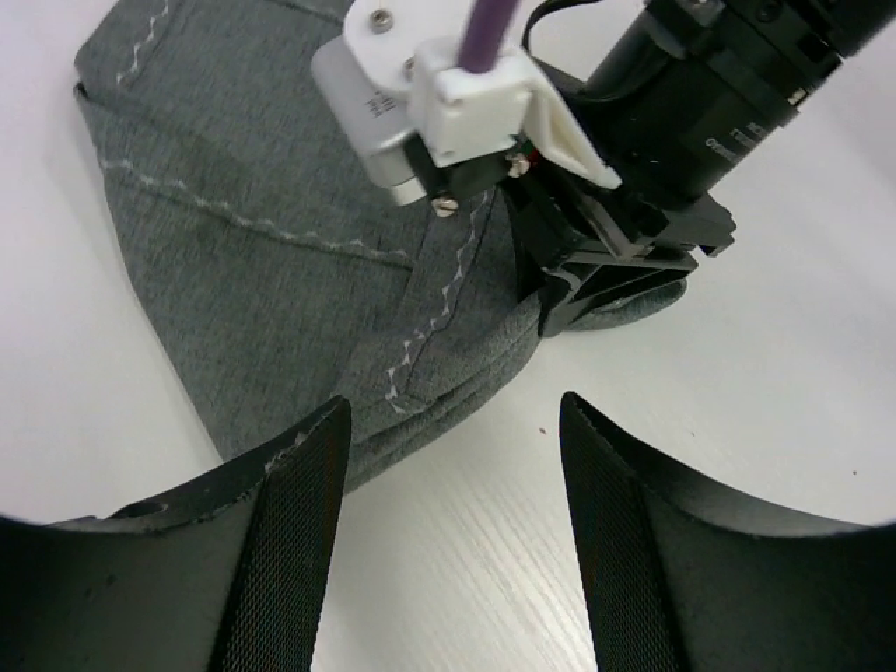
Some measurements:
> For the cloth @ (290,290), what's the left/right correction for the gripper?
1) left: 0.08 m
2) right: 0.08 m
1) left: 0.08 m
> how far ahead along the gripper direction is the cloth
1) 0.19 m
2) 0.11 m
2) 0.11 m
